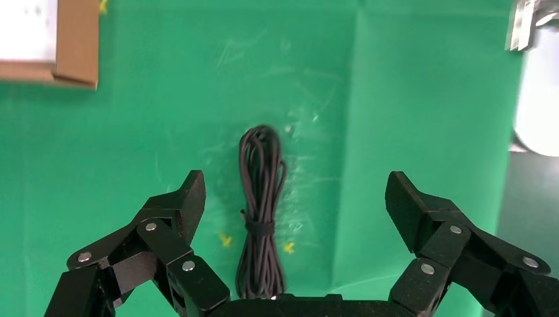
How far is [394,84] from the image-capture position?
0.887ft

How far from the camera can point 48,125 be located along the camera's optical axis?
29.0cm

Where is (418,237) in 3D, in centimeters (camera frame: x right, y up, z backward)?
(6.0, -3.3, -12.4)

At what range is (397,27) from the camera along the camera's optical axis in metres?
0.27

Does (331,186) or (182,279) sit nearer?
(182,279)

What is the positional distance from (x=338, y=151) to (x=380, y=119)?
49 mm

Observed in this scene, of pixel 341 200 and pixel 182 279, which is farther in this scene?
pixel 341 200

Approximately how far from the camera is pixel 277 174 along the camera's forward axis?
0.907ft

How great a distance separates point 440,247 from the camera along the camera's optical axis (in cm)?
9.4

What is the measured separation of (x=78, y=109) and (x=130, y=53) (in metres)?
0.08

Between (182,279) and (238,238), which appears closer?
(182,279)

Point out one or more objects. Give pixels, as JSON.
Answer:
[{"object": "data cable", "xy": [262, 213]}]

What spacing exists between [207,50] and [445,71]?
0.741 ft

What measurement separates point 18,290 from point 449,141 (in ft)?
1.55

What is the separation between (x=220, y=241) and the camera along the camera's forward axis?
11.54 inches

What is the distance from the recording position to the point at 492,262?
9.8 centimetres

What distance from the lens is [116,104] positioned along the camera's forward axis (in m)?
0.28

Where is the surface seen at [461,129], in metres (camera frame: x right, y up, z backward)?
(0.173, 0.031, -0.271)
